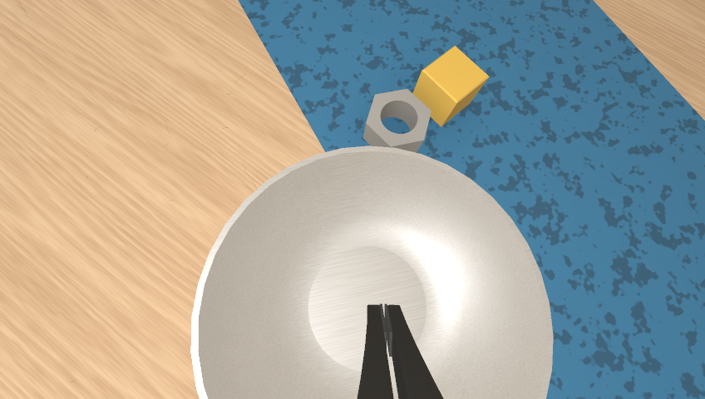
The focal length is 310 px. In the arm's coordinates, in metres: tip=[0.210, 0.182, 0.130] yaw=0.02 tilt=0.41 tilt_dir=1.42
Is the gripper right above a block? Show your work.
Block: pixel (449, 85)
Going straight down, the gripper lands at: (369, 306)
Gap right in the picture ≈ 0.048 m
Gap up in the picture ≈ 0.134 m
Picture right, in the arm's axes = (cos(yaw), sin(yaw)) = (cos(0.02), sin(0.02)) = (1.000, 0.020)
Picture up, in the arm's axes = (-sin(yaw), cos(yaw)) = (-0.020, 1.000)
Move = gap right · picture right + gap up · picture up = 0.048 · (1.000, 0.020) + 0.134 · (-0.020, 1.000) = (0.045, 0.135) m
Target = tip + move = (0.210, 0.182) + (0.045, 0.135) = (0.255, 0.317) m
Distance to move = √(0.045² + 0.135²) = 0.142 m
Lined up (within 0.02 m)? 0.142 ≥ 0.02, so no
